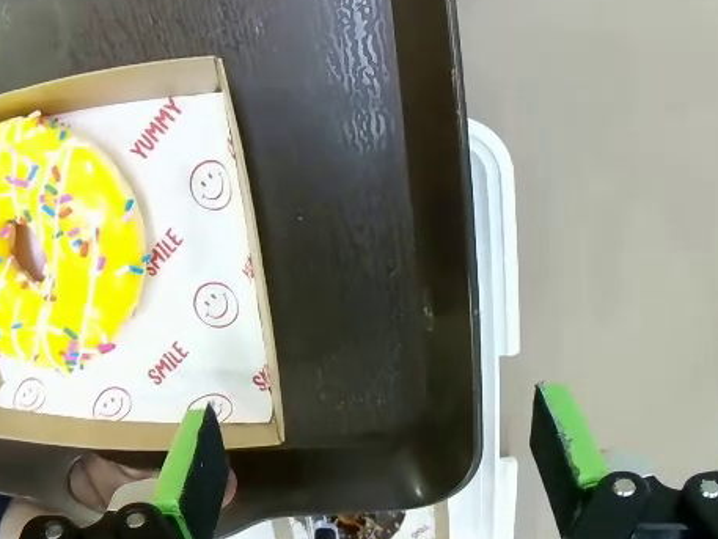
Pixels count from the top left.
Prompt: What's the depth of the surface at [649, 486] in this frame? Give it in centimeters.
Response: 9.5 cm.

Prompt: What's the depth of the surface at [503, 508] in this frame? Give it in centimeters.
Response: 46.6 cm.

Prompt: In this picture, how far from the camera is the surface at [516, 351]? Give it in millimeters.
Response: 415 mm.

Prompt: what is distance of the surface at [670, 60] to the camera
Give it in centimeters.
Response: 37.8 cm.

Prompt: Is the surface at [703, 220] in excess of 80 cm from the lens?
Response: No.

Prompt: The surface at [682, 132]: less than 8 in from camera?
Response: No.

